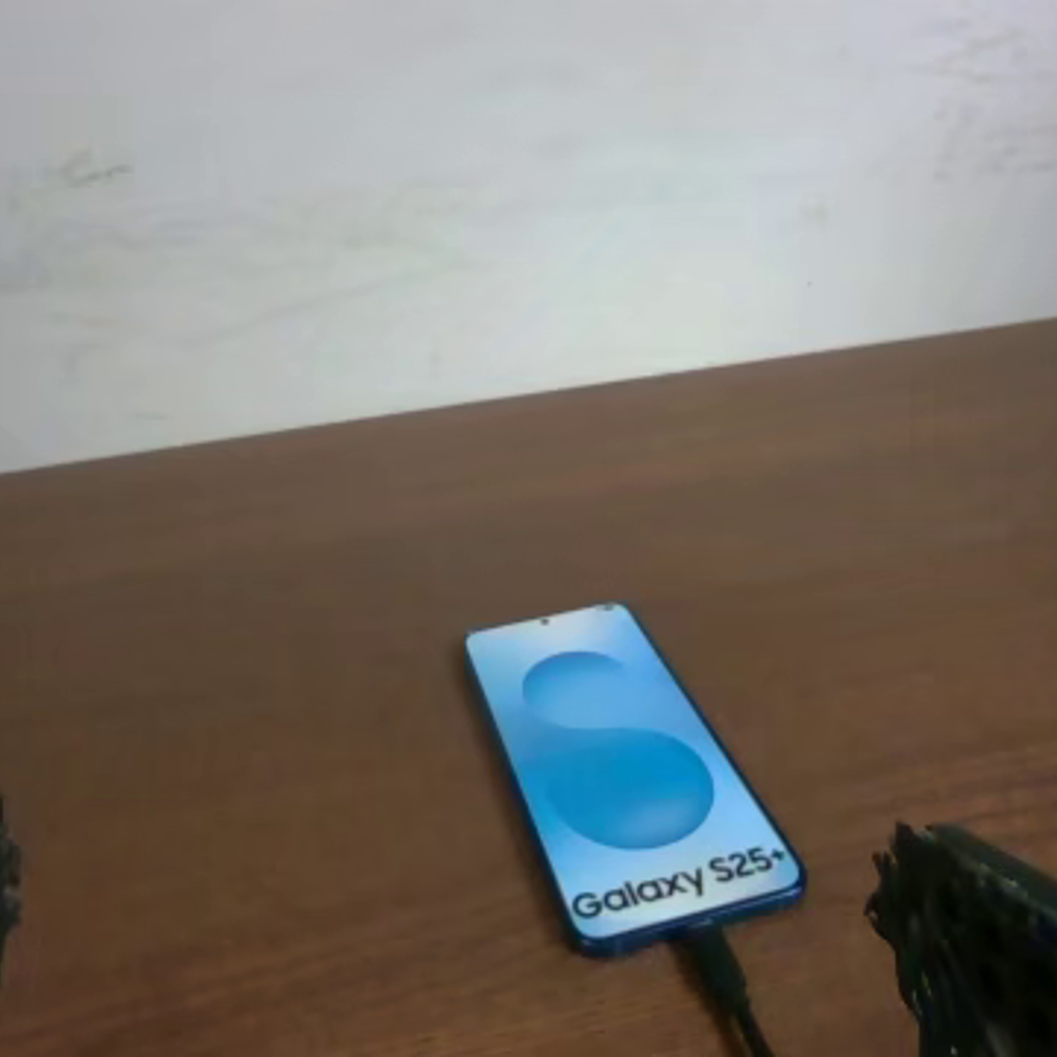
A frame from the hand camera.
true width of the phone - 7.4 centimeters.
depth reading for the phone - 30.0 centimeters.
